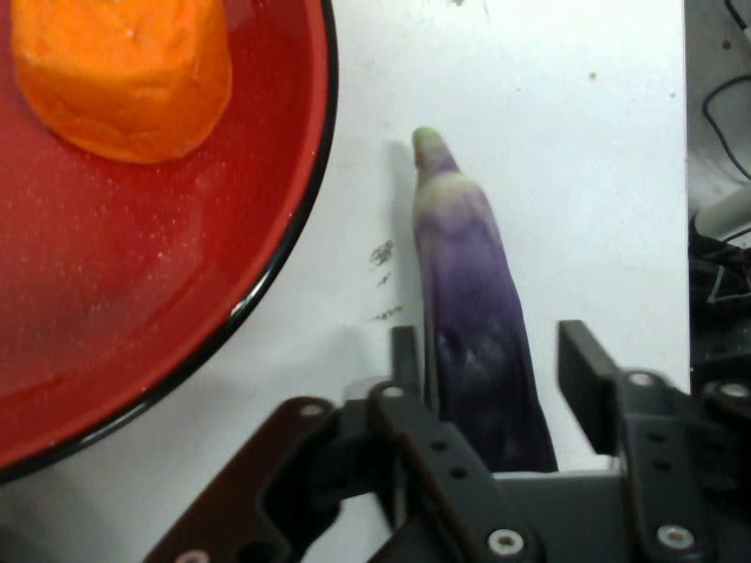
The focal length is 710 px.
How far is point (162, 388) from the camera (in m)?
0.187
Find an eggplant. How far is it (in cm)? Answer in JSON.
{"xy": [478, 360], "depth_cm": 19.1}
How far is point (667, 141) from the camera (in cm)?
25.6
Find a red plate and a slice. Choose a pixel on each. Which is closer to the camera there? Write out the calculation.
Red plate: at (134, 266), depth ~ 21.8 cm
Slice: at (126, 76), depth ~ 18.9 cm
Compare the depths: 18.9 < 21.8
Answer: slice
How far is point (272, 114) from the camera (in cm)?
22.4
